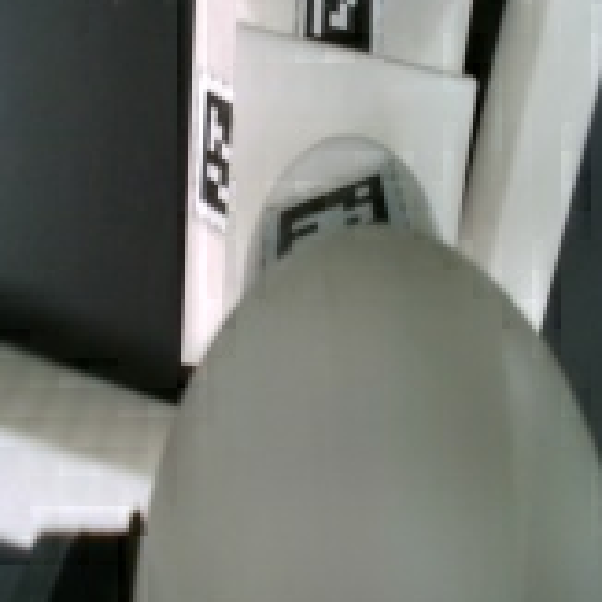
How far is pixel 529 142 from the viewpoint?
0.168m

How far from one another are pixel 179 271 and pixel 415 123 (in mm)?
97

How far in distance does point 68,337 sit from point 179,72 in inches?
2.57

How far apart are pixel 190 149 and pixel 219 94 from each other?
0.053ft

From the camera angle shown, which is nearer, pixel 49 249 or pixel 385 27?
pixel 385 27

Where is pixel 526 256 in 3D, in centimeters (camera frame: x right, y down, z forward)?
(6.9, -0.8, 17.5)

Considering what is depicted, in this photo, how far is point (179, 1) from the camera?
0.186m

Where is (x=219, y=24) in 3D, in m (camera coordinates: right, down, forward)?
(-0.024, -0.047, 0.176)

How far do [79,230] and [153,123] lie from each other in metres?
0.032

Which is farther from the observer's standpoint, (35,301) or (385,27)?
(35,301)

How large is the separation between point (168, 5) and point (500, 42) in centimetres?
10.8

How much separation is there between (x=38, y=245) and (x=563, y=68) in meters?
0.169

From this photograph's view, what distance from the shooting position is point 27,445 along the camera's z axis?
18.2 cm

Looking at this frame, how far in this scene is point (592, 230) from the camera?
209 millimetres

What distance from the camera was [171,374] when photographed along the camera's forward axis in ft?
0.693

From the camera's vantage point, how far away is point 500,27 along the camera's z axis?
0.192 meters

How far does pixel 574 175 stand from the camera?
171mm

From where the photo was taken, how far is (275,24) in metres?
0.174

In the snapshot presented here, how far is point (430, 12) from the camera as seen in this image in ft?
0.571

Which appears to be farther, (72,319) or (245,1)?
(72,319)

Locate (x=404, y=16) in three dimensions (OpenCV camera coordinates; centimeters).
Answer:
(3.1, -4.9, 17.4)
